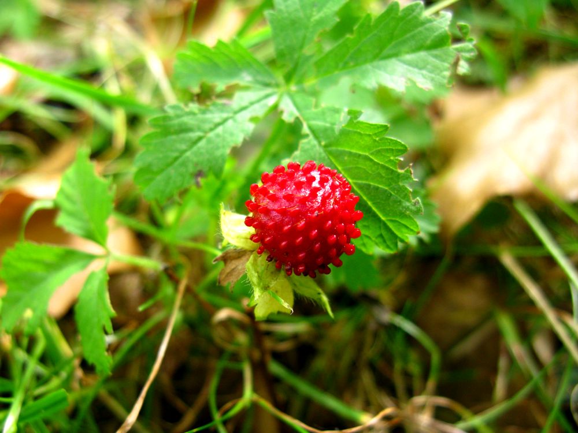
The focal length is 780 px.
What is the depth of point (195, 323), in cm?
11.3
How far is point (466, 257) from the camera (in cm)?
12.6
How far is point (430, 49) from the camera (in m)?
0.089
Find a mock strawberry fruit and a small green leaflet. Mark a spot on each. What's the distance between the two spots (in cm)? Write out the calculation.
Mock strawberry fruit: at (304, 217), depth ≈ 7.7 cm
Small green leaflet: at (370, 179), depth ≈ 8.4 cm
Gap across the image ≈ 0.8 cm
Depth gap = 8.4 - 7.7 = 0.7 cm
Distance = √(gap across the image² + depth gap²) = √(0.8² + 0.7²) = 1.1 cm
